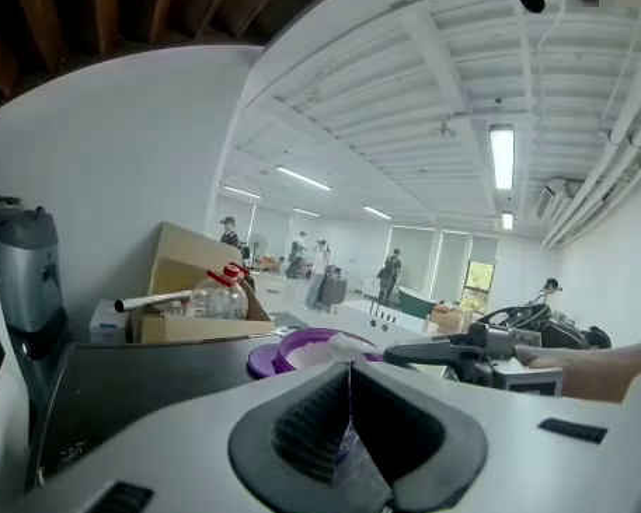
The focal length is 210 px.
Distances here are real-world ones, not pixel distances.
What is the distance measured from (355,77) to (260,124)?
1.588m

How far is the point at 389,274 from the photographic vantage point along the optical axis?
407.9 centimetres

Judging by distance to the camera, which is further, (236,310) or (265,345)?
(236,310)

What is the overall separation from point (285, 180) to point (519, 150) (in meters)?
3.982

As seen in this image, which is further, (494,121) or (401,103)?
(401,103)

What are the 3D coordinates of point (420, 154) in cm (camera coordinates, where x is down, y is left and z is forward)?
(-137.4, -129.7, 248.6)

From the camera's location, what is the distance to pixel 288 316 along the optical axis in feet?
5.389

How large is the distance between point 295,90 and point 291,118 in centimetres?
36.3

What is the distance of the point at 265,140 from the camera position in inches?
121.79

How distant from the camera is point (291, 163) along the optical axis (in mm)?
3796

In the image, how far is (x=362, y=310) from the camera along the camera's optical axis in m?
3.205

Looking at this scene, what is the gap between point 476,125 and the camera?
1.404m

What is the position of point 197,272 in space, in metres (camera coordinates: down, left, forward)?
(0.091, 0.720, 1.171)

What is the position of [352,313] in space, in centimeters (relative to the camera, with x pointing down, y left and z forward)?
(90.4, -50.1, 326.6)

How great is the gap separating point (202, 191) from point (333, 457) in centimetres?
152.8

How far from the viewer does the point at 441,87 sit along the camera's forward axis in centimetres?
110.2

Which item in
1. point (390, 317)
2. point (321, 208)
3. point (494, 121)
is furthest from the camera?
point (321, 208)

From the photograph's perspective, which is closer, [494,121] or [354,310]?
[494,121]

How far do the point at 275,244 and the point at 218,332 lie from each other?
4354 millimetres

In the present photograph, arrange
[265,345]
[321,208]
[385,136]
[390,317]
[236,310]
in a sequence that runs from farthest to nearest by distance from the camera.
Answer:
1. [321,208]
2. [390,317]
3. [385,136]
4. [236,310]
5. [265,345]

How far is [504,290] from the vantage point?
10.226ft

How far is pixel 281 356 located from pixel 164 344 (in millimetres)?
403

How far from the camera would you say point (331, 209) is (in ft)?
14.997
